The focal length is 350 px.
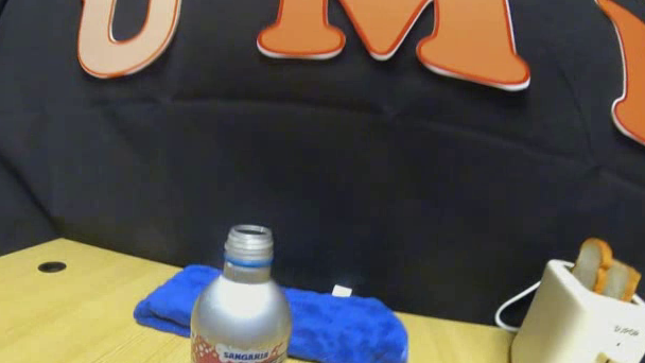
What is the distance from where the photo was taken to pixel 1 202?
53.5 centimetres

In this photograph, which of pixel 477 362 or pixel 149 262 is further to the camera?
pixel 149 262

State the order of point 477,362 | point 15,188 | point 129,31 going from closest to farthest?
point 477,362 < point 129,31 < point 15,188

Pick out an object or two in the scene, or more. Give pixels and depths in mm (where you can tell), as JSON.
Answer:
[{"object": "water bottle", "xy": [238, 355]}, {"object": "table", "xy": [72, 315], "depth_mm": 309}]

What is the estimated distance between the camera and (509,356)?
0.365 metres

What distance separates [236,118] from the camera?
45.1 cm

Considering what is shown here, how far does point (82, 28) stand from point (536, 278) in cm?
91.5

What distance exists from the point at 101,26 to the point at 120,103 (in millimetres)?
201

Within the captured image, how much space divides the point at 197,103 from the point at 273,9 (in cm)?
19.0

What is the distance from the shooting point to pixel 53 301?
328mm

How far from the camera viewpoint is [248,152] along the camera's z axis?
1.499 feet

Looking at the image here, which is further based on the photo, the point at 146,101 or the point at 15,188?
the point at 15,188

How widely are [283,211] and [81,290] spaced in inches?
13.00

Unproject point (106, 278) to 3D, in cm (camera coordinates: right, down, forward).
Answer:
(-33.6, 16.2, 43.4)

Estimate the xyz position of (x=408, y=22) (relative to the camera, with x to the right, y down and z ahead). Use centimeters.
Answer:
(11.5, -22.7, 37.2)

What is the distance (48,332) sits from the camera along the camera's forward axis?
10.15 inches

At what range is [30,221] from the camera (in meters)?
0.549

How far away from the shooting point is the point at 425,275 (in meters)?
0.444
